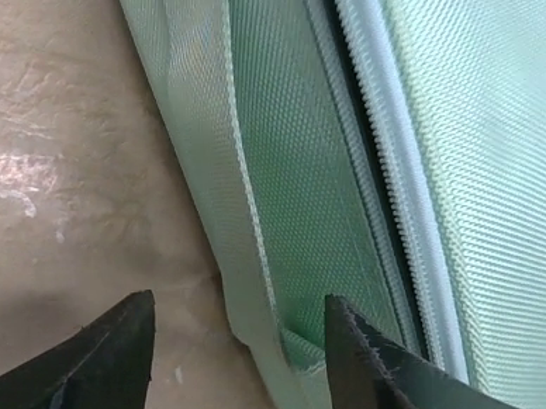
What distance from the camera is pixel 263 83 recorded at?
0.472 feet

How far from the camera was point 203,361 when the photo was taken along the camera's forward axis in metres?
0.211

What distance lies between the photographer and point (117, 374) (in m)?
0.107

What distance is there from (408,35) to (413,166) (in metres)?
0.030

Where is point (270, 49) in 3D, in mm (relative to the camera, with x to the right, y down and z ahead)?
(-1, -39, 140)

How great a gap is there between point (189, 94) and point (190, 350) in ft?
0.332

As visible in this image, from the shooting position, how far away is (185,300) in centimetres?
20.6

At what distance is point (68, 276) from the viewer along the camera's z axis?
18.0 centimetres

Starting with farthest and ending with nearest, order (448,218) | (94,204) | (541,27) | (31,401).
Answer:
1. (94,204)
2. (541,27)
3. (448,218)
4. (31,401)

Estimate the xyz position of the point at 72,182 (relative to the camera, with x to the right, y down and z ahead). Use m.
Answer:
(-0.066, -0.007, 0.181)

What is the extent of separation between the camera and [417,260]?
13.4 centimetres

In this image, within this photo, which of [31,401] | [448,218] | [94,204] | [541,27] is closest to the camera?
[31,401]

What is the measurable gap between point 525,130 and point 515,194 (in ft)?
0.065

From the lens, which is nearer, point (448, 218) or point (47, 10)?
point (448, 218)

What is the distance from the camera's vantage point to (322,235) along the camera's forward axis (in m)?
0.151

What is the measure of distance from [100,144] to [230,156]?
2.33 inches

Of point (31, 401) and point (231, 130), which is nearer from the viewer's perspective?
point (31, 401)

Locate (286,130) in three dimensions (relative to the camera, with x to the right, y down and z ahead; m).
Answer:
(0.003, -0.020, 0.145)

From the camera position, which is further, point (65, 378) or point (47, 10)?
point (47, 10)

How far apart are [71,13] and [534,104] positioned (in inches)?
5.82

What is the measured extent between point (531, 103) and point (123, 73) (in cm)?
13.2

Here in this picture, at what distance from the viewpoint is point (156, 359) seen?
0.199m

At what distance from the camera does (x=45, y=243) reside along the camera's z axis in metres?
0.175
